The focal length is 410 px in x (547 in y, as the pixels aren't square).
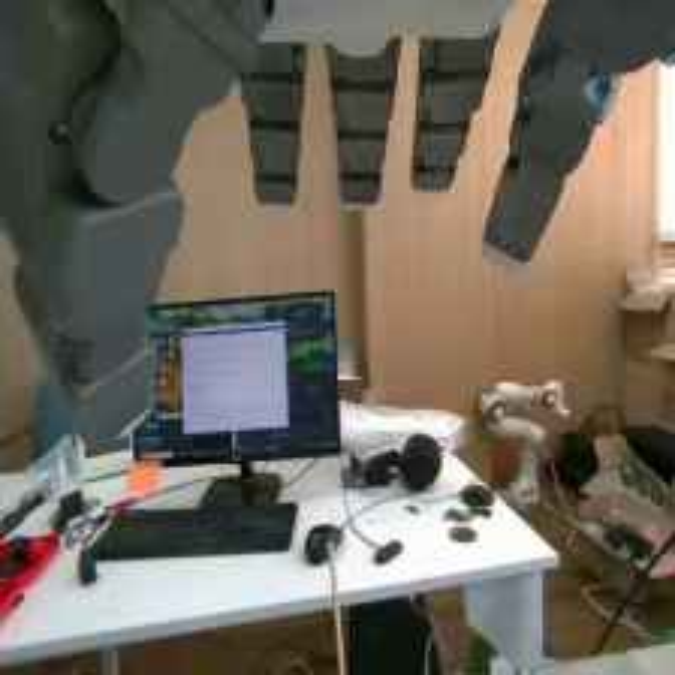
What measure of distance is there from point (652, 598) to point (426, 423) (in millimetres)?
1494

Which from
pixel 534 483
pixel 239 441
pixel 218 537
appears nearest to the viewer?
pixel 218 537

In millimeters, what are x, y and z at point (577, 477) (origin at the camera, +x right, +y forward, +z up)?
(1574, 2742, -714)

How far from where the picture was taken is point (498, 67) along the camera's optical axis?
107.38 inches

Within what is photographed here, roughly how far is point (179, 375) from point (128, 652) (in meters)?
1.142

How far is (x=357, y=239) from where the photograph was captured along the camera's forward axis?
2738 mm

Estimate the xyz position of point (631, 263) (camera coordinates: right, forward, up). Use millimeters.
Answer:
(2075, 2933, 392)

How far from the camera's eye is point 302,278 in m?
2.690

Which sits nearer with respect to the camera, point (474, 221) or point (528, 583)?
point (528, 583)

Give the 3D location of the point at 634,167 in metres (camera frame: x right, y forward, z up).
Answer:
(2.079, 2.908, 0.905)

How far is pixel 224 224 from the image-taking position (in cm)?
260.2

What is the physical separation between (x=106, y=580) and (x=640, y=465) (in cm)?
254.1

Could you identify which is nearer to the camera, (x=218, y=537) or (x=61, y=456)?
(x=218, y=537)

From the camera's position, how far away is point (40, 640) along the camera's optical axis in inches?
25.94

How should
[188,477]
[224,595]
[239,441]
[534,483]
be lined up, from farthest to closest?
[534,483], [188,477], [239,441], [224,595]

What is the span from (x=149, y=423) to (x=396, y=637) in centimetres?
75.5

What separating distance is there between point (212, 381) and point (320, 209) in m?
1.793

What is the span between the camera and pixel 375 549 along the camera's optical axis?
0.834m

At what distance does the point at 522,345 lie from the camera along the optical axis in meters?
2.814

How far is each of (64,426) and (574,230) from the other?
3.331 meters

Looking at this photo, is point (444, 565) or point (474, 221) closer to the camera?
point (444, 565)

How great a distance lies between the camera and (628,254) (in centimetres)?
292.5

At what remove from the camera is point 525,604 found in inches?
31.28
